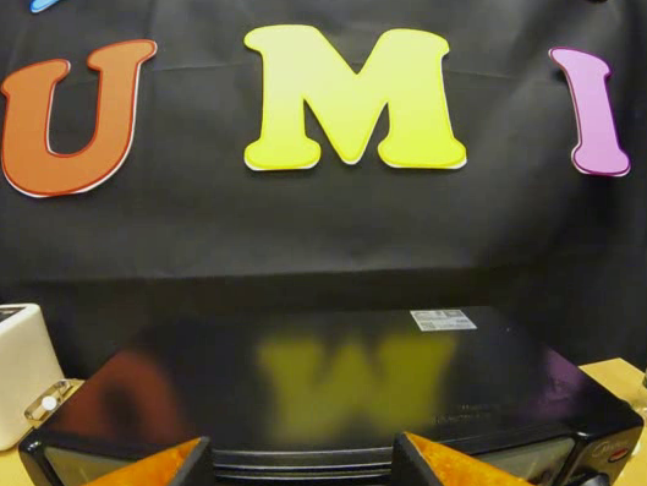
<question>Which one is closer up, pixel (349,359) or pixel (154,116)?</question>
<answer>pixel (349,359)</answer>
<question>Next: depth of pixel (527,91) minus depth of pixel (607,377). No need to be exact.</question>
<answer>112 mm</answer>
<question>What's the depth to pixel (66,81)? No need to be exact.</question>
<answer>481 mm</answer>
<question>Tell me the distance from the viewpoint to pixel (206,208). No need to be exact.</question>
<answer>504 mm</answer>
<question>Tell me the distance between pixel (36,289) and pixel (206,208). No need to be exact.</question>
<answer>310 mm</answer>
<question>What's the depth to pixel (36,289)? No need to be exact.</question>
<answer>477 mm</answer>
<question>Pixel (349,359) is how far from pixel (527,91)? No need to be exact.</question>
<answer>595 mm</answer>
